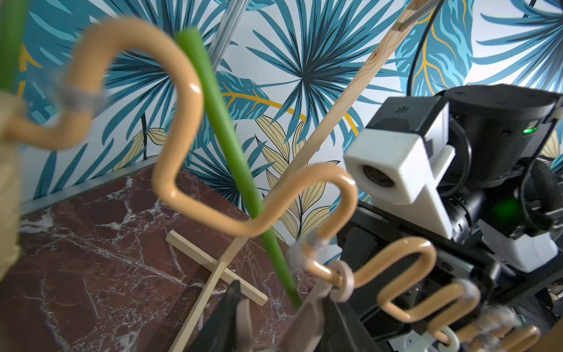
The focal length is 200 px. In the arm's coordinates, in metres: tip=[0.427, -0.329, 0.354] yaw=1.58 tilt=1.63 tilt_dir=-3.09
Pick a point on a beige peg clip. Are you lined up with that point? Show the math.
Beige peg clip: pixel (304, 316)
Going straight down, the gripper lands at: (281, 286)
Error right in the image ≈ 0.009 m
Error up in the image ≈ -0.013 m
Image right, in the arm's axes = (cos(yaw), sin(yaw)) = (cos(1.58), sin(1.58)) = (-0.009, 1.000)
Image up, in the arm's axes = (-sin(yaw), cos(yaw)) = (-1.000, -0.009)
Move = error right × image right + error up × image up = 0.009 × (-0.009, 1.000) + (-0.013) × (-1.000, -0.009) = (0.013, 0.009) m
Target = tip + move = (0.427, -0.329) + (0.013, 0.009) = (0.440, -0.320) m
Distance to move = √(0.013² + 0.009²) = 0.016 m
Lined up (within 0.02 m)? 0.016 < 0.02, so yes
